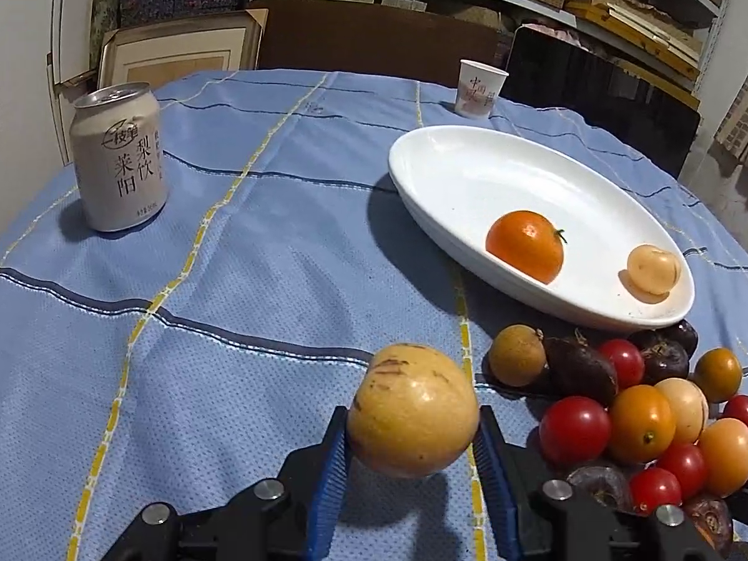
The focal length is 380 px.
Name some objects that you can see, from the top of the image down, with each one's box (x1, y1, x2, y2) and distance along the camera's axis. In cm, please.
1. wooden picture frame: [98, 9, 267, 89]; 86.3 cm
2. white paper cup: [455, 59, 508, 117]; 46.1 cm
3. white beverage can: [69, 82, 167, 232]; 14.9 cm
4. white oval plate: [389, 126, 694, 330]; 30.0 cm
5. orange tomato: [485, 211, 565, 284]; 19.6 cm
6. dark purple fruit: [659, 320, 699, 358]; 20.8 cm
7. dark purple fruit: [543, 337, 618, 407]; 15.6 cm
8. red cherry tomato: [598, 339, 645, 392]; 17.5 cm
9. orange tomato: [609, 385, 676, 464]; 13.9 cm
10. red cherry tomato: [539, 396, 611, 469]; 14.0 cm
11. red cherry tomato: [654, 443, 708, 500]; 13.9 cm
12. dark purple fruit: [566, 459, 632, 511]; 12.7 cm
13. red cherry tomato: [629, 467, 682, 515]; 12.5 cm

